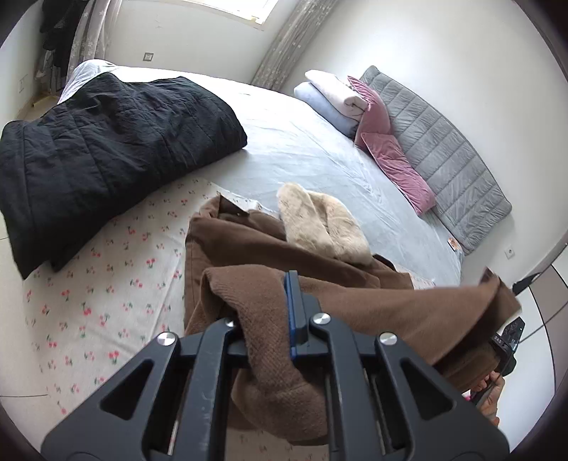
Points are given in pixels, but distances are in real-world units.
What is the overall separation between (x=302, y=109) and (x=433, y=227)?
1169 millimetres

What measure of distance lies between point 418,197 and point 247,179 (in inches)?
45.63

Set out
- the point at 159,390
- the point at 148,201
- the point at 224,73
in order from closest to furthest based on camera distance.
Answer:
the point at 159,390 → the point at 148,201 → the point at 224,73

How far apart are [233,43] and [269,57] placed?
1.421 feet

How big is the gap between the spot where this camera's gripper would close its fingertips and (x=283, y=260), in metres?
0.217

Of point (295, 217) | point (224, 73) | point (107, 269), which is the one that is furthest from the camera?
point (224, 73)

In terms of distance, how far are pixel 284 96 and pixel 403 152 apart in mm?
1008

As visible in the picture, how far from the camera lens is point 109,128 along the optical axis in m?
0.256

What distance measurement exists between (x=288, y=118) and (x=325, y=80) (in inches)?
25.43

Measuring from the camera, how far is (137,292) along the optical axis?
233 mm

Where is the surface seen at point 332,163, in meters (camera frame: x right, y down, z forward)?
(0.238, -0.258, 0.888)

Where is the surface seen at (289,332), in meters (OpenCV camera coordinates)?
(0.005, 0.042, 0.078)

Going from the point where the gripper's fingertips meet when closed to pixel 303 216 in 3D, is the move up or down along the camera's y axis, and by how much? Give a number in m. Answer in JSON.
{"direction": "up", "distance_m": 0.050}

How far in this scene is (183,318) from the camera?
0.247 m

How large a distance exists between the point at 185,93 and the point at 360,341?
587 millimetres

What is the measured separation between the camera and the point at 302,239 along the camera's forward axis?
1.237 ft

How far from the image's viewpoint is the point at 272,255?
1.111 ft

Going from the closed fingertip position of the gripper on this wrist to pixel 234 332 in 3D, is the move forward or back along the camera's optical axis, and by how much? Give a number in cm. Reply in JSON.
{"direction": "back", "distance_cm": 5.4}

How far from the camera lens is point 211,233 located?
0.307m

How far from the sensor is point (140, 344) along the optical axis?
0.636ft

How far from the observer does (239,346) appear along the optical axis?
7.2 cm

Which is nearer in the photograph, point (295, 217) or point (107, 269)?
point (107, 269)

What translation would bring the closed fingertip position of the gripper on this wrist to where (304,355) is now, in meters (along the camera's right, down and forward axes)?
(0.010, 0.011, -0.064)

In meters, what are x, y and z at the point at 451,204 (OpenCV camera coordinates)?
(1.324, -0.152, 1.261)

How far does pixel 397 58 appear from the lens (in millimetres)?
1315

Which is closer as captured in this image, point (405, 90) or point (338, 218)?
point (338, 218)

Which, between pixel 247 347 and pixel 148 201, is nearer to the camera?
pixel 247 347
